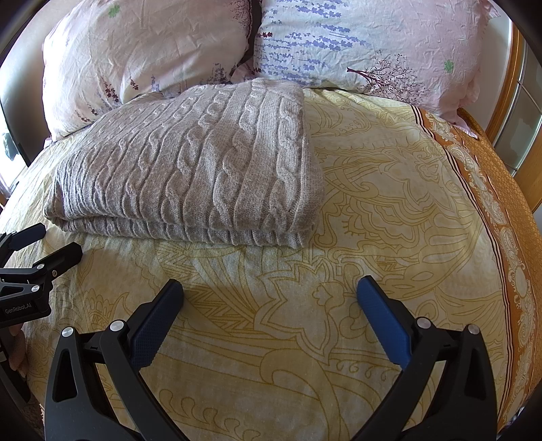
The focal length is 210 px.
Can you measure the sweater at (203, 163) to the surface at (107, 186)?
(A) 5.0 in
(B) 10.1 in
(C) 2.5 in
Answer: (C) 2.5 in
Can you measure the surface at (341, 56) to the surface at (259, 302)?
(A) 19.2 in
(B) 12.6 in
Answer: (B) 12.6 in
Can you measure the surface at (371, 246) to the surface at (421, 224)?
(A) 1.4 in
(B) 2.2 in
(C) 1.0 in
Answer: (B) 2.2 in
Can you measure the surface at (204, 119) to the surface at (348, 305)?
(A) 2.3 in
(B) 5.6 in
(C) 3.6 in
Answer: (B) 5.6 in
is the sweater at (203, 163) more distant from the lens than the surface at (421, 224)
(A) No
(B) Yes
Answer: (A) No
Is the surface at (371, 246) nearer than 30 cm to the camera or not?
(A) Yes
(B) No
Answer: (A) Yes
